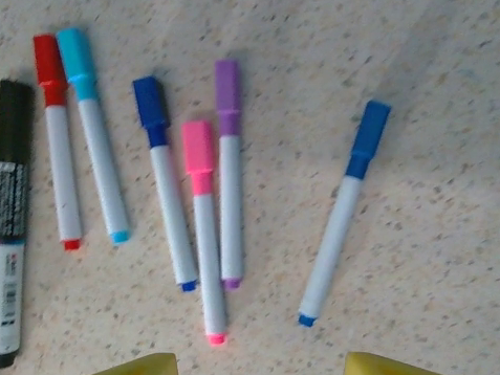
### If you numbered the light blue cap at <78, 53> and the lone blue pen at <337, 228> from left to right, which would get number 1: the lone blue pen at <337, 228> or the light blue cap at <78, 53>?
the light blue cap

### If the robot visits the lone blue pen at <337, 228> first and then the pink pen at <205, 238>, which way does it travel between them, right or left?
left

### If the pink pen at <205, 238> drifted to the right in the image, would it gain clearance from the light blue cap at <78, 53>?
yes

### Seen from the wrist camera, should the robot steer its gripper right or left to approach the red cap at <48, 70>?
left

